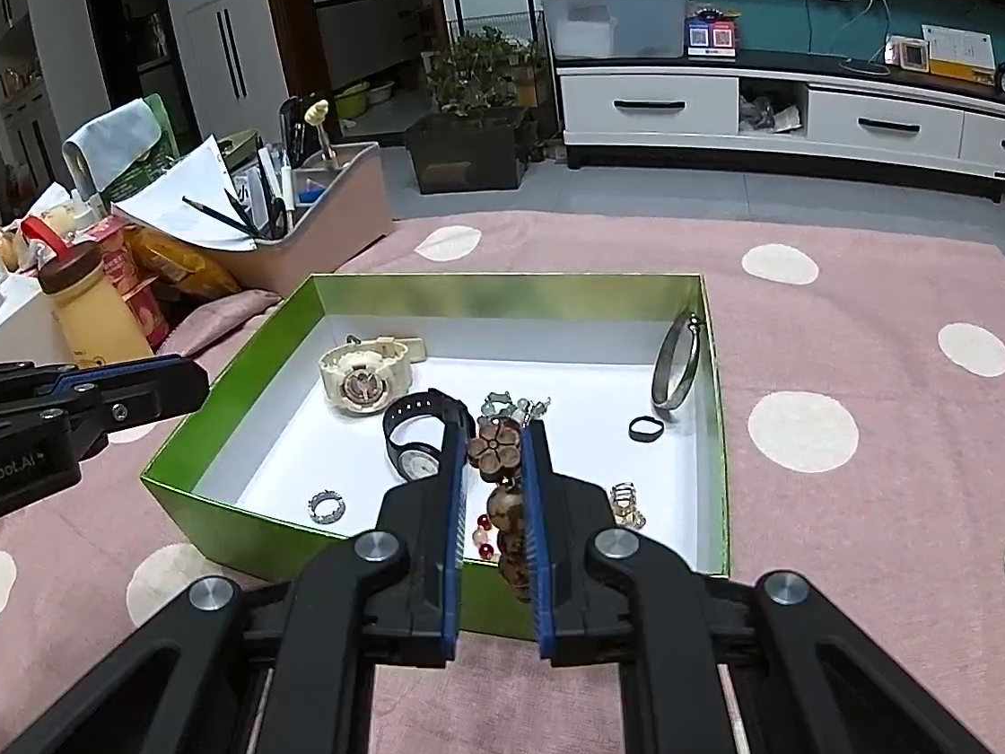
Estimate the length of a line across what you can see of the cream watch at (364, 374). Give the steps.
Physical size: about 6.1 cm
Endpoints: (320, 374), (411, 376)
Apparent size = sqrt((411 - 320)^2 + (376 - 374)^2) = 91 px
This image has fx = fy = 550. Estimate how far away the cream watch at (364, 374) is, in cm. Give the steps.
Depth = focal length * physical size / apparent size = 550 * 6.1 / 91 = 36.9 cm
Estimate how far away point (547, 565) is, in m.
0.074
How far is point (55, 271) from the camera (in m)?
0.331
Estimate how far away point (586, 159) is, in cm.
191.0
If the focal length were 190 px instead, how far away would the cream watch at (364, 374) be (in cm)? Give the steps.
Depth = focal length * physical size / apparent size = 190 * 6.1 / 91 = 12.7 cm
